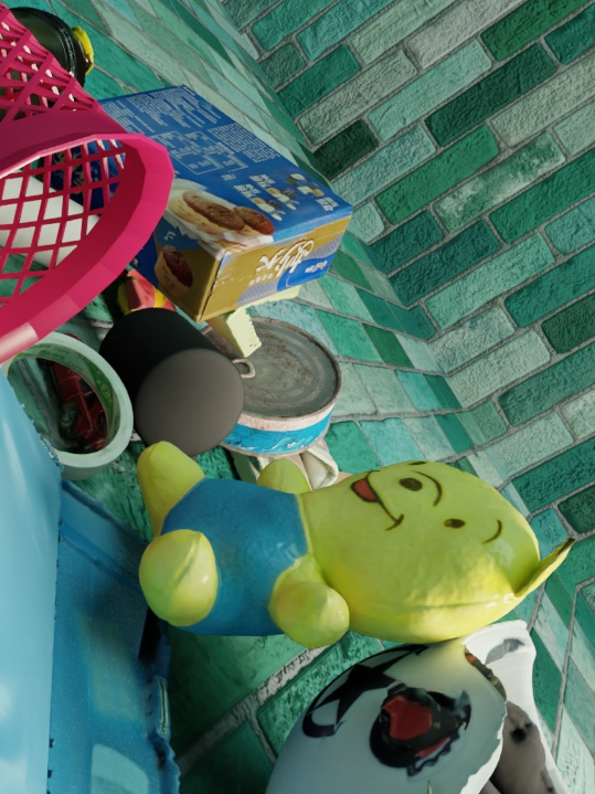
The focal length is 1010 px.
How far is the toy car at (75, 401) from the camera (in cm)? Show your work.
Edge pixels: (64, 366), (83, 453)
True size ≈ 5.8 cm
Size in the image = √((83 - 64)² + (453 - 366)²) = 89 px
Distance = focal length × true size / size in the image = 1010 × 5.8 / 89 = 65.8 cm
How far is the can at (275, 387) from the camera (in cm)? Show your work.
Edge pixels: (299, 327), (267, 458)
True size ≈ 11.3 cm
Size in the image = √((299 - 267)² + (458 - 327)²) = 135 px
Distance = focal length × true size / size in the image = 1010 × 11.3 / 135 = 84.5 cm
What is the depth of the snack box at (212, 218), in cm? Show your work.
Edge pixels: (99, 101), (330, 266)
True size ≈ 22.4 cm
Size in the image = √((330 - 99)² + (266 - 101)²) = 284 px
Distance = focal length × true size / size in the image = 1010 × 22.4 / 284 = 79.7 cm
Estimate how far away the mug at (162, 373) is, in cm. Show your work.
Edge pixels: (143, 308), (209, 450)
True size ≈ 10.8 cm
Size in the image = √((209 - 143)² + (450 - 308)²) = 157 px
Distance = focal length × true size / size in the image = 1010 × 10.8 / 157 = 69.5 cm
